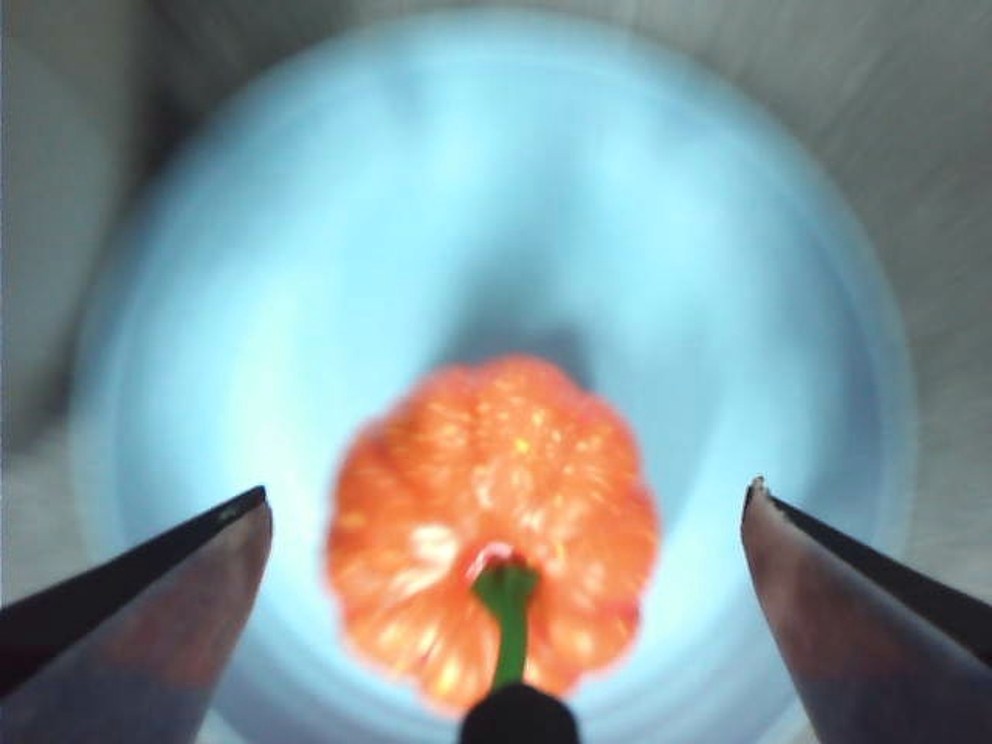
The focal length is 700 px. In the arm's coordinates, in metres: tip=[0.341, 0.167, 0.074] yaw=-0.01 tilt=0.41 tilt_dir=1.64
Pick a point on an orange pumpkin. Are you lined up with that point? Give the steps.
Orange pumpkin: at (501, 464)
Where the gripper would land: (508, 499)
Gap right in the image ≈ -0.001 m
Gap up in the image ≈ 0.007 m
Image right, in the arm's axes = (cos(yaw), sin(yaw)) = (cos(-0.01), sin(-0.01)) = (1.000, -0.010)
Image up, in the arm's axes = (-sin(yaw), cos(yaw)) = (0.010, 1.000)
Move = gap right × image right + gap up × image up = -0.001 × (1.000, -0.010) + 0.007 × (0.010, 1.000) = (-0.001, 0.007) m
Target = tip + move = (0.341, 0.167) + (-0.001, 0.007) = (0.340, 0.174) m
Distance to move = √((-0.001)² + 0.007²) = 0.007 m
Lined up (within 0.02 m)? 0.007 < 0.02, so yes
